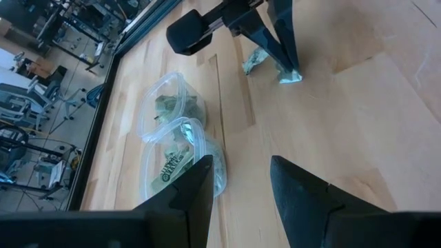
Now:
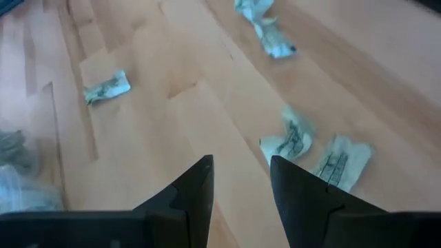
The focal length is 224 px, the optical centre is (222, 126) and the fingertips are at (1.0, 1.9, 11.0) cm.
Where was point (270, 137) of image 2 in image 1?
out of view
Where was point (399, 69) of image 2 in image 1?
out of view
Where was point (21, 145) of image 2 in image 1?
[196, 103]
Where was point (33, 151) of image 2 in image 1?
[202, 109]
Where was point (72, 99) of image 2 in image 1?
[232, 70]
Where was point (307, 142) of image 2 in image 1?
out of view
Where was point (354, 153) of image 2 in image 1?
out of view
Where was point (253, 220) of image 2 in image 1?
out of view
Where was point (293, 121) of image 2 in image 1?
out of view
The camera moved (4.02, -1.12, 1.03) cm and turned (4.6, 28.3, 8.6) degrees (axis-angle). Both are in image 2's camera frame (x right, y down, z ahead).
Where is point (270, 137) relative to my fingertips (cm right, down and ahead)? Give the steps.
Match in image 1: out of view, so can't triangulate
Depth ≈ 17.5 cm
Right of the camera = (x − centre x) × depth / focal length = (270 − 222) × 17.5 / 224 = 3.8 cm
Down from the camera = (y − centre y) × depth / focal length = (137 − 126) × 17.5 / 224 = 0.9 cm
Offset = (right, down, depth) − fingertips = (3.8, 0.9, 17.5) − (1.0, 1.9, 11.0) = (2.8, -1.0, 6.5) cm
Between the fingers? no
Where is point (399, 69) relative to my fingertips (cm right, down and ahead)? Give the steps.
Match in image 1: out of view, so can't triangulate
Depth ≈ 17.0 cm
Right of the camera ≈ 13.6 cm
Down from the camera ≈ -4.3 cm
Offset = (right, down, depth) − fingertips = (13.6, -4.3, 17.0) − (1.0, 1.9, 11.0) = (12.6, -6.2, 6.0) cm
Between the fingers? no
